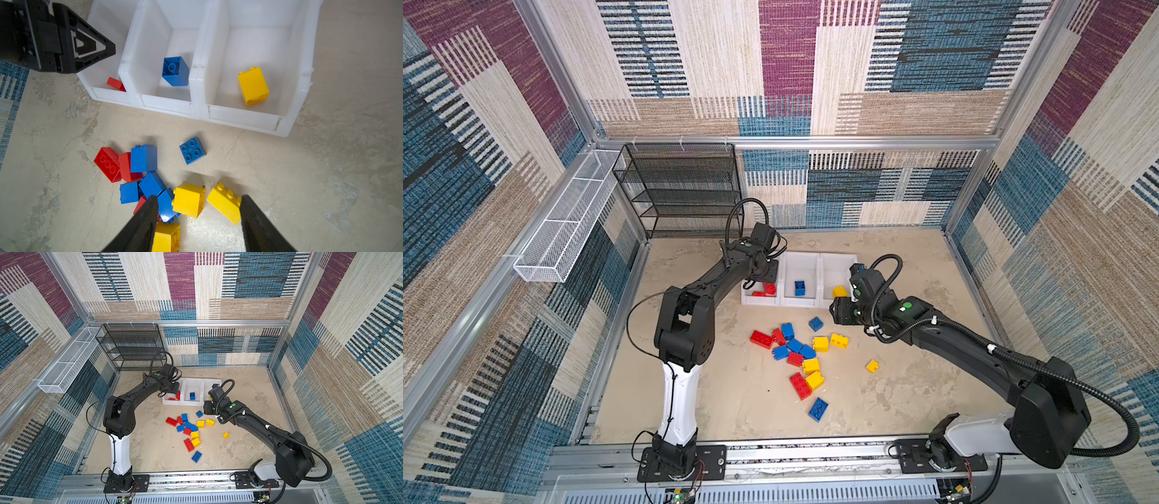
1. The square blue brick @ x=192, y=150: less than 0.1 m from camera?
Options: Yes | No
No
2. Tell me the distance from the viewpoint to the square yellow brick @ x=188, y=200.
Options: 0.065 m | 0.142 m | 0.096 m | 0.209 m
0.209 m
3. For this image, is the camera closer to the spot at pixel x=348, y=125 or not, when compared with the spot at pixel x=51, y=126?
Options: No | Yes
Yes
